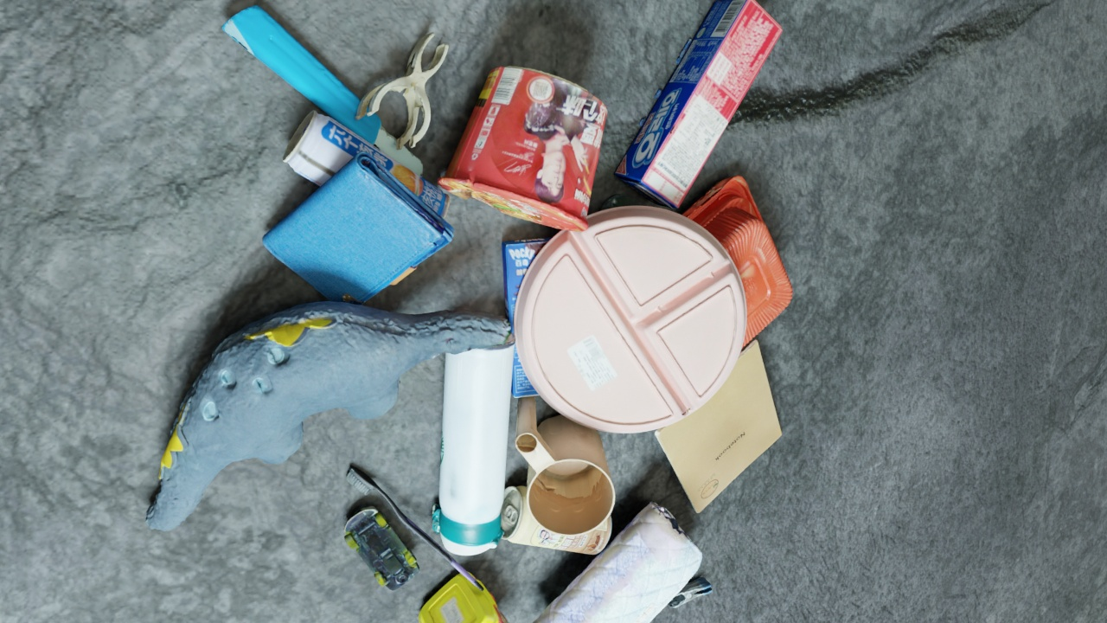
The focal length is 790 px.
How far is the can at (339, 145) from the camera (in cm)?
67.4
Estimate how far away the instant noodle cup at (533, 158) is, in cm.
68.9
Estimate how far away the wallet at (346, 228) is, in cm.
66.2
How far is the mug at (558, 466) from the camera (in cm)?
78.8
